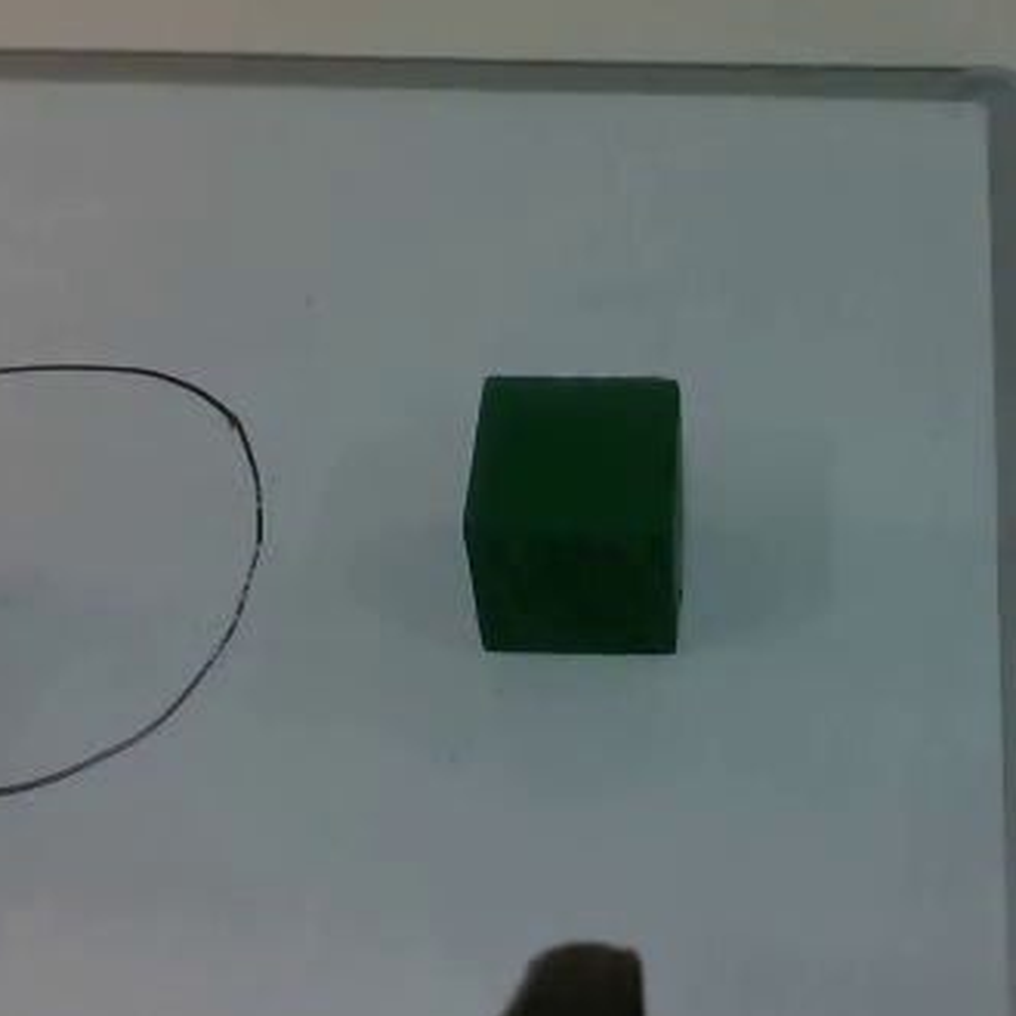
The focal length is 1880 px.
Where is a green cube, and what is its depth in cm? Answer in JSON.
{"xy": [579, 455], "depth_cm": 44.6}
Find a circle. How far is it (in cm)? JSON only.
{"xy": [1, 563], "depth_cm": 50.0}
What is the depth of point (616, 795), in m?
0.446
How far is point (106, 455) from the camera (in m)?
0.524
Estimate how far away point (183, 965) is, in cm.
42.2
